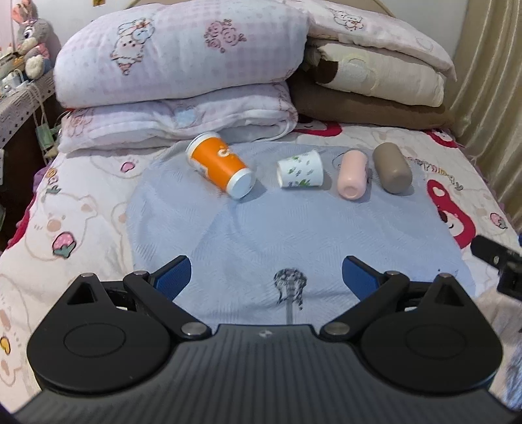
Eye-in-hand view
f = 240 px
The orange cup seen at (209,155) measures 6.9 centimetres across.
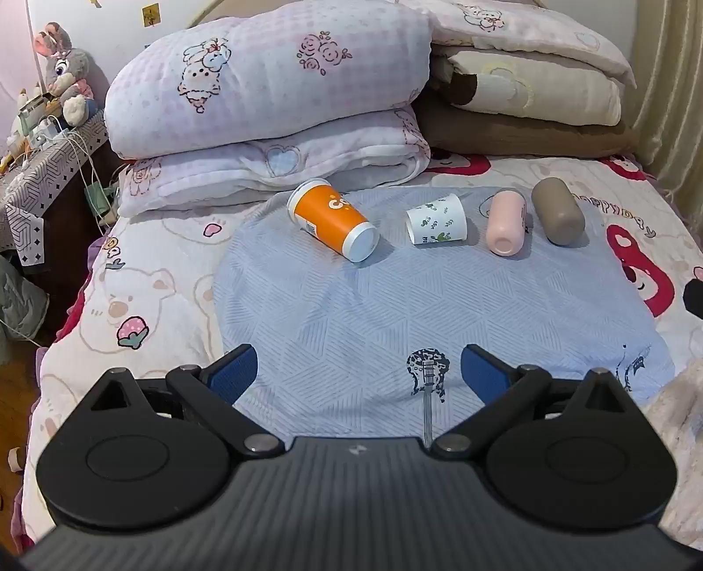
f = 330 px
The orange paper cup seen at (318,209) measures 6.9 centimetres across.
